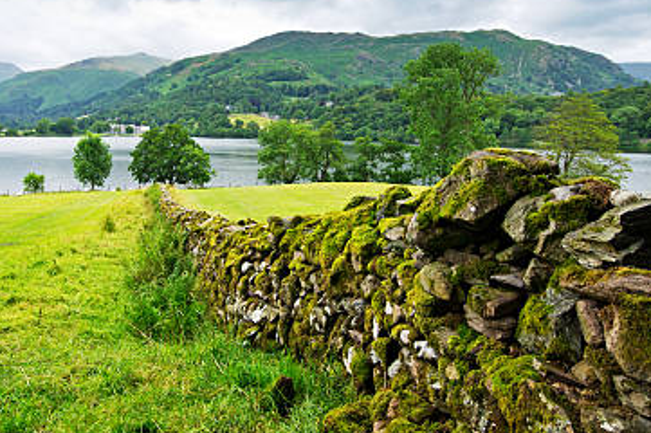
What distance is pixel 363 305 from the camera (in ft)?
12.2

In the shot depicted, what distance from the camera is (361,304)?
12.3ft

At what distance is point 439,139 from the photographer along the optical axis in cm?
4147

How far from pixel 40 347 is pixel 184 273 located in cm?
265

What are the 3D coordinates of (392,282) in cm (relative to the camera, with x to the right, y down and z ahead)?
(47, 51, 352)

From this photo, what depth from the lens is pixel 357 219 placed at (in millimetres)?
4237

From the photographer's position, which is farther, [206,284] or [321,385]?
[206,284]

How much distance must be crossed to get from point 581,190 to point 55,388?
432 cm

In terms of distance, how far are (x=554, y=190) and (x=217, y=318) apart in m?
4.46

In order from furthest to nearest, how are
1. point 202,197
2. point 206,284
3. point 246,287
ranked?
point 202,197, point 206,284, point 246,287

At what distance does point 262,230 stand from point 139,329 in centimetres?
209

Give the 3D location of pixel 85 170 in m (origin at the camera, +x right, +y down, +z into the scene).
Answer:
(-38.33, -7.22, 61.23)

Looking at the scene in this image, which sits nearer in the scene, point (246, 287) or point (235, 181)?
point (246, 287)

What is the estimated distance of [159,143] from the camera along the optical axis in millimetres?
62360

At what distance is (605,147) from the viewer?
39973 mm

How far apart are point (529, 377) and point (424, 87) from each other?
41755mm

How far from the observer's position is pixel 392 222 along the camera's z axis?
3.70 meters

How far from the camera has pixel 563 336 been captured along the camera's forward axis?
2.33m

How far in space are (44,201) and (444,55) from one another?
38.9 m

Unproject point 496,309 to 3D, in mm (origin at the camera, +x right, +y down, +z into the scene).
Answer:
(920, 517, 2656)

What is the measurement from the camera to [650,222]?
2214mm

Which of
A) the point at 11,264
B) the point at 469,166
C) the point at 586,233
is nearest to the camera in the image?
the point at 586,233

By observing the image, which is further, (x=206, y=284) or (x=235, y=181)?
(x=235, y=181)
